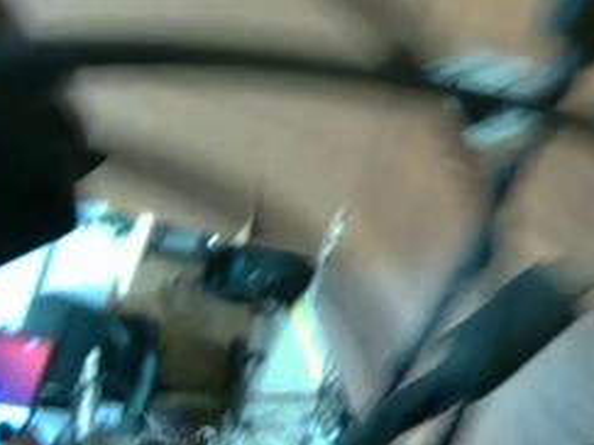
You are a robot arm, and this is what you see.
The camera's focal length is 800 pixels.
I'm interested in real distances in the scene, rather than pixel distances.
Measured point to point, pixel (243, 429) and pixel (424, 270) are 234.2 centimetres apart.
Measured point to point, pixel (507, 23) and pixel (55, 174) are 60.4 centimetres apart.
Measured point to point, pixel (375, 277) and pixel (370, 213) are 8.9 centimetres apart.
